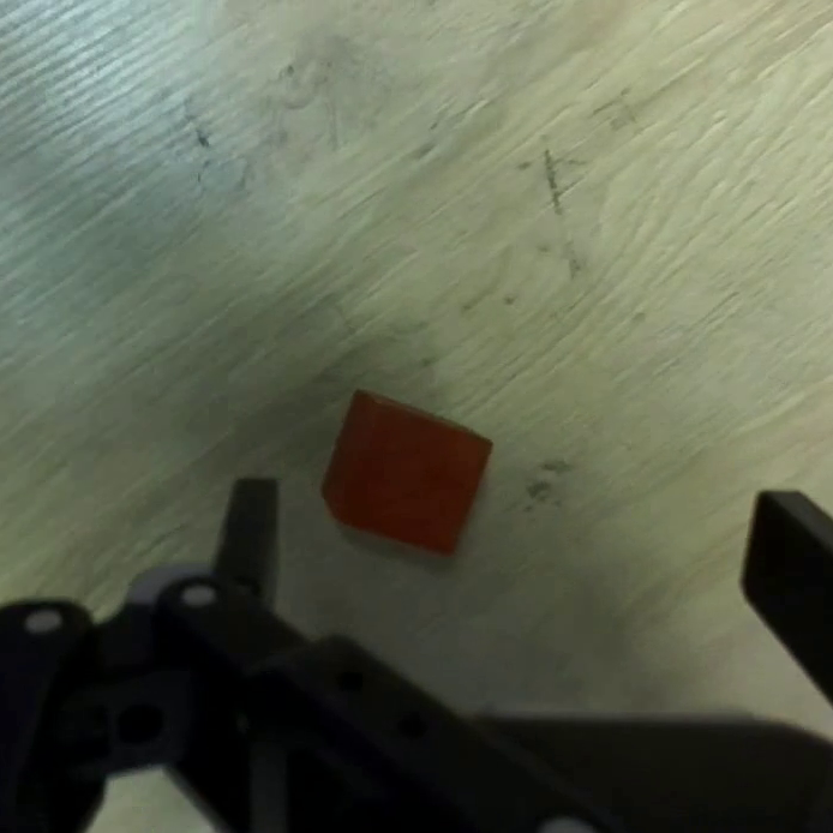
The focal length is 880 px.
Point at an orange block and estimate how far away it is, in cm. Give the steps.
Pixel: (408, 473)
Endpoints: (331, 454), (474, 505)
Apparent span = √((474 − 331)² + (505 − 454)²) = 152 px
Actual span ≈ 5.3 cm
Distance = focal length × actual span / apparent span = 880 × 5.3 / 152 = 30.7 cm
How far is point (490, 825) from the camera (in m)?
0.07
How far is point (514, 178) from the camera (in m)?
0.30
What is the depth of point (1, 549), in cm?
28.6
